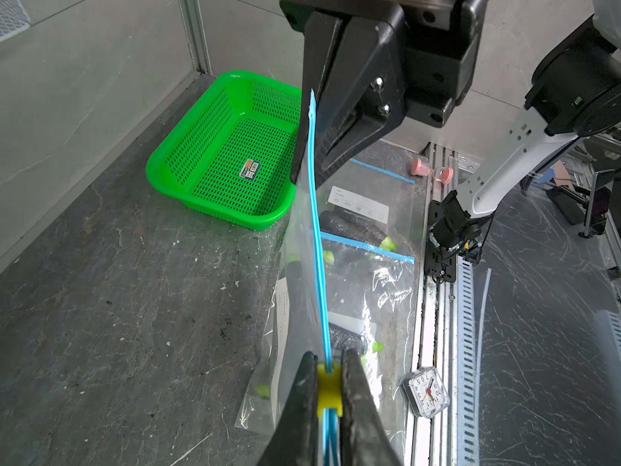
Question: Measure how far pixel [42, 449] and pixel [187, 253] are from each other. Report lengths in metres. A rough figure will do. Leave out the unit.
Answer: 0.29

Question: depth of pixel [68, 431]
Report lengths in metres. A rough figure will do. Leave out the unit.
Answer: 0.39

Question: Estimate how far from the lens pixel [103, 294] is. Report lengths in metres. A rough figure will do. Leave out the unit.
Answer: 0.47

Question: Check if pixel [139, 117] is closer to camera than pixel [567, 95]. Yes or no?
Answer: no

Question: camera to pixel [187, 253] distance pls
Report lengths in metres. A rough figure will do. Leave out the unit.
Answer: 0.52

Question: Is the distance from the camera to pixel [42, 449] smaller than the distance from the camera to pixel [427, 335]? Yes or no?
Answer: yes

